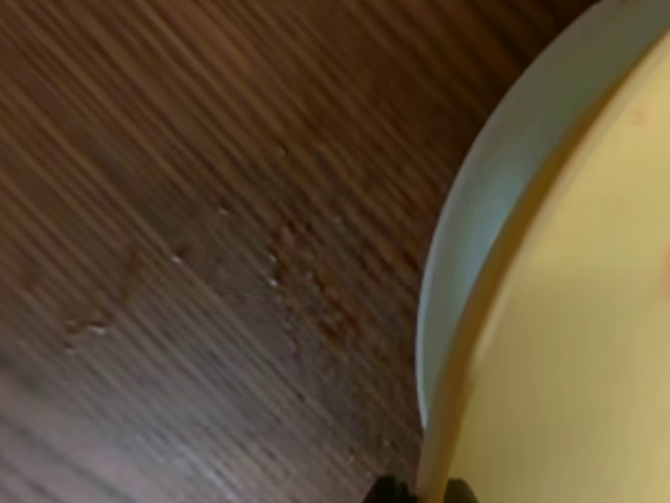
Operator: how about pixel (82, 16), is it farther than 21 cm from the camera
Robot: No
